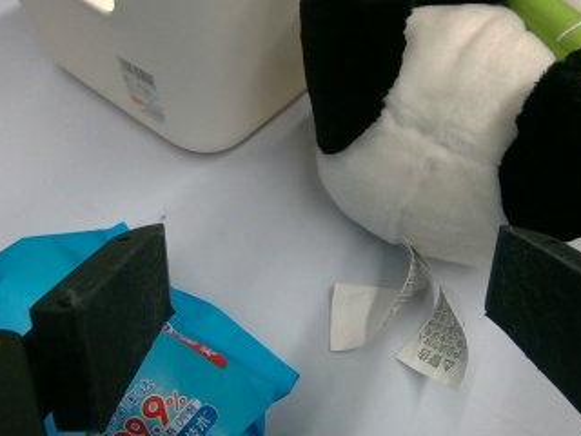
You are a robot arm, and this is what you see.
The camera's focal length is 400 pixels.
Q1. What's the camera's distance to the surface at (433, 37)? A rough figure will do.
A1. 166mm

Q2. Judging from the image, how far is the surface at (492, 297) from the surface at (360, 358)? A rough figure will do.
A2. 111mm

Q3. How far is it from the surface at (433, 37) over to the surface at (82, 400)? A rough figure will do.
A3. 175mm

Q4. Is the surface at (360, 358) more in the foreground than the surface at (472, 206)? (yes/no)
A4. no

Q5. Looking at this photo, is the surface at (39, 218) or the surface at (35, 109) farther from where the picture was taken?
A5. the surface at (35, 109)

Q6. Is the surface at (82, 400) less than 200mm from the camera? (yes/no)
A6. yes

Q7. What depth does the camera see the surface at (492, 297) at? A rough figure will do.
A7. 98mm

